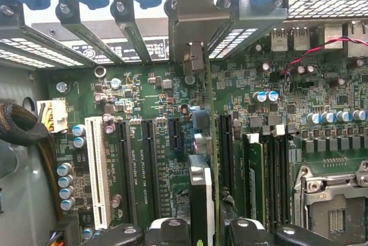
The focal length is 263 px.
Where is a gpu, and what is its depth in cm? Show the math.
Pixel: (203, 189)
Edge pixels: (190, 215), (213, 214)
Apparent size = √((213 − 190)² + (215 − 214)²) = 23 px
Real size ≈ 1.2 cm
Depth = focal length × real size / apparent size = 263 × 1.2 / 23 = 13.7 cm
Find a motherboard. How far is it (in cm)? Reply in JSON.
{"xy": [145, 93], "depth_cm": 20.9}
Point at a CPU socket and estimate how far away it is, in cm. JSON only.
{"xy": [338, 206], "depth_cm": 22.5}
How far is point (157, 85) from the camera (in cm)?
20.9
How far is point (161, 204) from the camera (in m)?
0.216
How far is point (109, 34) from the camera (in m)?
0.124
